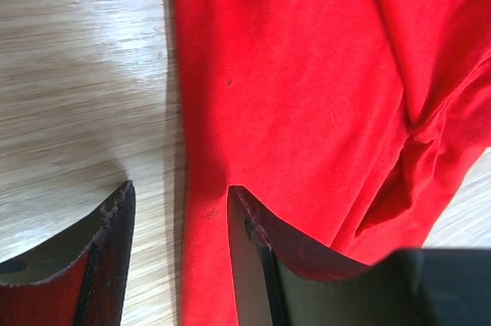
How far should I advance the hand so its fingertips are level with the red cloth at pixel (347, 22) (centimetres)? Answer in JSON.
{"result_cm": 5.5}
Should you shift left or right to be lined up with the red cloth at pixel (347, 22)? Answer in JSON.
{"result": "right"}
